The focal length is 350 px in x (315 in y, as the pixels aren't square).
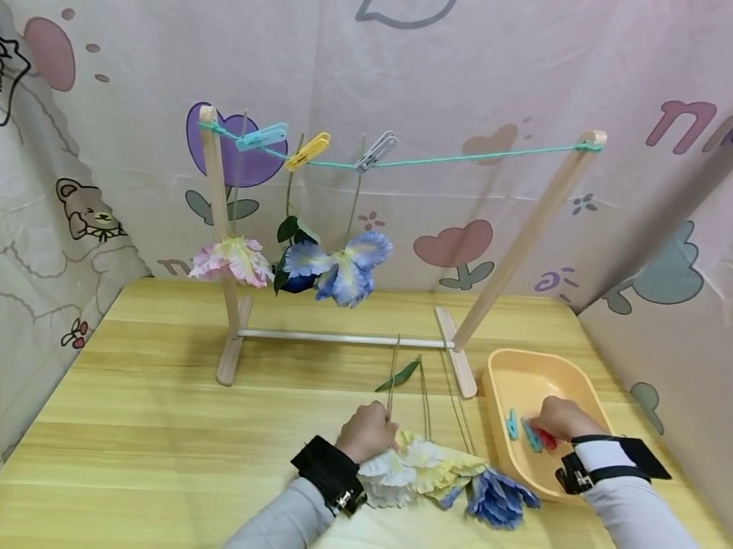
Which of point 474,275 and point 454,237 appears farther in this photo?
point 474,275

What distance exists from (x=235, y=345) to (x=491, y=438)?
1.513 feet

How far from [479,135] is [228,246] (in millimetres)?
393

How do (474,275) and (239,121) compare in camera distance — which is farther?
(474,275)

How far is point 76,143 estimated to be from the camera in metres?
0.449

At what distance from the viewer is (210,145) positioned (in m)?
0.351

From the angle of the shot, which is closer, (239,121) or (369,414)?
(239,121)

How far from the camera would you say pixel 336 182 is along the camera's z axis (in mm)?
554

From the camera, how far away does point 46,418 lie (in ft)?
1.545

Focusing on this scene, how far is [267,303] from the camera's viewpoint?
716 mm

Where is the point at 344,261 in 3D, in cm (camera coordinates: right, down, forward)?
(-3.1, -2.0, 48.2)

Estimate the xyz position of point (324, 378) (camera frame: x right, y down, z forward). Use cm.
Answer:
(-7.4, 20.2, 60.6)

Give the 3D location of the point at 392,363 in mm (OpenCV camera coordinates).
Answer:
(47, 181, 653)

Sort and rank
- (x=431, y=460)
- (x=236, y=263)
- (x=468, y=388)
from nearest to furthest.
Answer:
(x=236, y=263), (x=431, y=460), (x=468, y=388)

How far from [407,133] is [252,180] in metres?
0.243

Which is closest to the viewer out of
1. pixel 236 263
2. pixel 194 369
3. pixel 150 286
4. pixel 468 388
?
pixel 236 263

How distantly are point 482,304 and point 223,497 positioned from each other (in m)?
0.488

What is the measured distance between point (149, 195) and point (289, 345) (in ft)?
1.241

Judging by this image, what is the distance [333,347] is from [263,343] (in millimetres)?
134

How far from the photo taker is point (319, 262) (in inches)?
19.36

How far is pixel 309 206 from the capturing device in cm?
58.9

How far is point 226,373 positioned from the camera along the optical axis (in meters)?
0.579

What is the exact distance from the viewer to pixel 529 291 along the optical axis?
853mm
